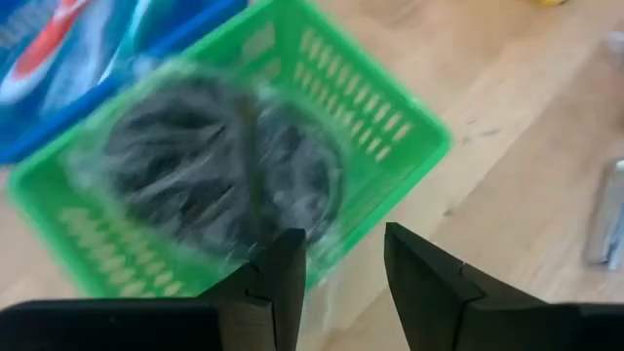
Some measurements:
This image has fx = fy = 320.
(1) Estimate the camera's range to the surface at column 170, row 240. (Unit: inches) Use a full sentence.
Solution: The estimated depth of the surface at column 170, row 240 from the camera is 5.9 in.
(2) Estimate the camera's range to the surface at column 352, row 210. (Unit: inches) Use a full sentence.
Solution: The estimated depth of the surface at column 352, row 210 from the camera is 6.9 in.
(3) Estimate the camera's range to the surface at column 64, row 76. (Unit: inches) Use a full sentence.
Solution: The estimated depth of the surface at column 64, row 76 from the camera is 6.5 in.
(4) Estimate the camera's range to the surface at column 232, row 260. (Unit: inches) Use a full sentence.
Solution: The estimated depth of the surface at column 232, row 260 from the camera is 5.9 in.
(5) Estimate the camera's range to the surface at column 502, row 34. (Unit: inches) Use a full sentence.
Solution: The estimated depth of the surface at column 502, row 34 from the camera is 9.1 in.
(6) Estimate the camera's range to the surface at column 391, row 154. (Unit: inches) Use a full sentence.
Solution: The estimated depth of the surface at column 391, row 154 from the camera is 6.7 in.
